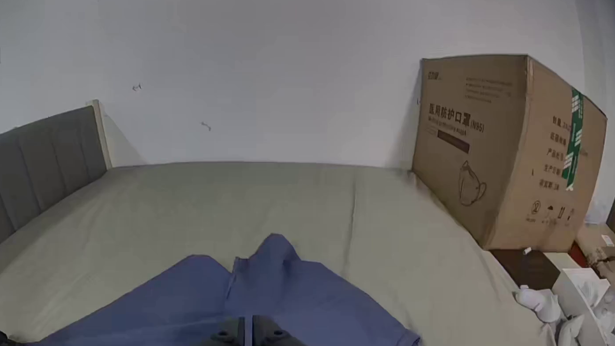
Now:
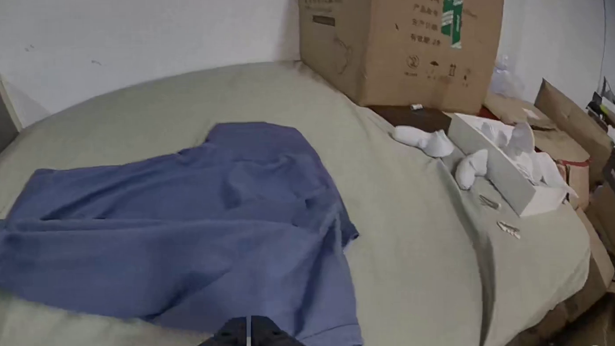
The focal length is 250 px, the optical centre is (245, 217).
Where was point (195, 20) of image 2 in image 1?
[318, 108]
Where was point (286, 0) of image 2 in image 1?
[408, 104]
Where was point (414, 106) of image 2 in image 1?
[525, 250]
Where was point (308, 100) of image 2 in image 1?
[440, 239]
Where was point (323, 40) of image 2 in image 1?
[448, 162]
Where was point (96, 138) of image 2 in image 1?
[210, 229]
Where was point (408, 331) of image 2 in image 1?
out of view
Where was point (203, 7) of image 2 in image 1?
[328, 96]
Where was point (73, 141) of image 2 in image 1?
[177, 220]
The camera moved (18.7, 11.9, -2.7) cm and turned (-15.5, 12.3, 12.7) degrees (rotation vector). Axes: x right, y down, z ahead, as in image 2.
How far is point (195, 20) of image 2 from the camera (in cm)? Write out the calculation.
In image 1: (318, 108)
Lens distortion: too large to triangulate
Depth by eye ≈ 83.1 cm
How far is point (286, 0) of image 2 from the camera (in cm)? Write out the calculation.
In image 1: (408, 104)
Lens distortion: too large to triangulate
Depth by eye ≈ 80.2 cm
